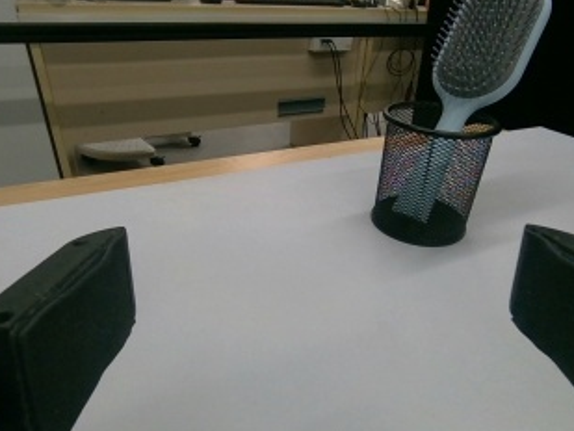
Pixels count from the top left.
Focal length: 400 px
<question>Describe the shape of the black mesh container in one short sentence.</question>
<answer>It is a round cup shape that is wider at the top than at the bottom.</answer>
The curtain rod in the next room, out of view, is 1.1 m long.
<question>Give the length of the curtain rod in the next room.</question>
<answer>1.1 m</answer>
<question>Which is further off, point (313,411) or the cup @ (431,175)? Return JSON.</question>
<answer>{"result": "cup @ (431,175)"}</answer>
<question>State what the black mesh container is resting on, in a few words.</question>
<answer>A white tabletop</answer>
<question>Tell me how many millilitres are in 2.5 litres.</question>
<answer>2500 millilitres</answer>
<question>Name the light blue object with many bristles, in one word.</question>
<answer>Hairbrush</answer>
